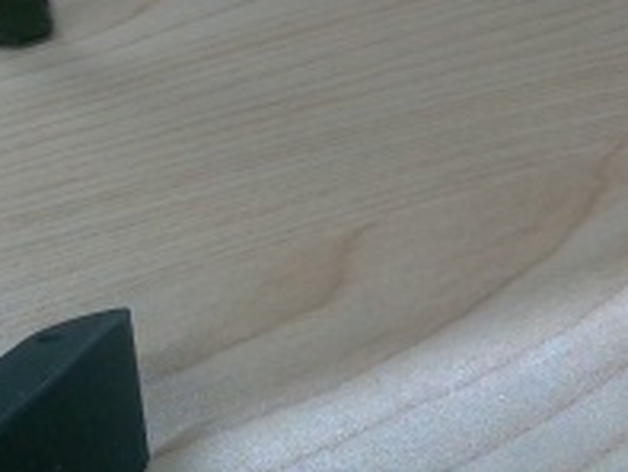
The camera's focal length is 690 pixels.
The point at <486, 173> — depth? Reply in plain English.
In this image, the depth of the point at <486, 173> is roughly 121 mm.
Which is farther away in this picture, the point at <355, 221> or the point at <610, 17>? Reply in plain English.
Of the two, the point at <355, 221> and the point at <610, 17>, the farther is the point at <610, 17>.
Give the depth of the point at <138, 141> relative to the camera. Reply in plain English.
The z-distance from the camera to the point at <138, 141> is 135 mm.
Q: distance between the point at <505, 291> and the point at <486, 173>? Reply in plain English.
The actual distance between the point at <505, 291> and the point at <486, 173> is close to 26 mm.
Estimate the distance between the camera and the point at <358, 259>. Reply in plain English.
By my estimate, the point at <358, 259> is 110 mm from the camera.
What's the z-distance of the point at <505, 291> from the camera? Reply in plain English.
The range from the camera to the point at <505, 291> is 103 mm.
